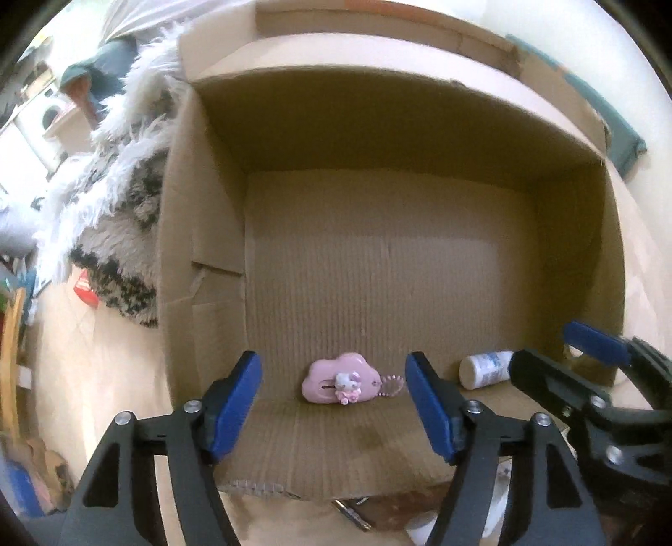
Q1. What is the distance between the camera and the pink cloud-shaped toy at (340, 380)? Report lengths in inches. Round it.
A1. about 6 inches

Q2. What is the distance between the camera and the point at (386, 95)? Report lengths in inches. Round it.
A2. about 4 inches

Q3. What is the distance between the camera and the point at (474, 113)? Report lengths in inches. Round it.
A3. about 4 inches

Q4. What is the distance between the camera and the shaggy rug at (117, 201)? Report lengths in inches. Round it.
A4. about 5 inches

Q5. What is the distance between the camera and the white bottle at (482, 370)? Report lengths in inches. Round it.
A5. about 6 inches

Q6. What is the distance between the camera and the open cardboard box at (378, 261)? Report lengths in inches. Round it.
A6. about 7 inches

